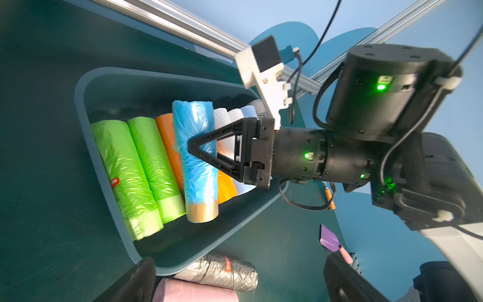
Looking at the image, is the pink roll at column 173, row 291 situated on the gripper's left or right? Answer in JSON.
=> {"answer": "left"}
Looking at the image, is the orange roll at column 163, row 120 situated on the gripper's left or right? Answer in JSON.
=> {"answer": "left"}
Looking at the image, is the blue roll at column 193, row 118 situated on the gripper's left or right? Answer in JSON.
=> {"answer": "left"}
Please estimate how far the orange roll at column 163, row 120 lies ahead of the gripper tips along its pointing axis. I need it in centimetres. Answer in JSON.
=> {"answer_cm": 20.4}
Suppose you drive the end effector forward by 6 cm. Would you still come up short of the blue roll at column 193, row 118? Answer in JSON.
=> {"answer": true}
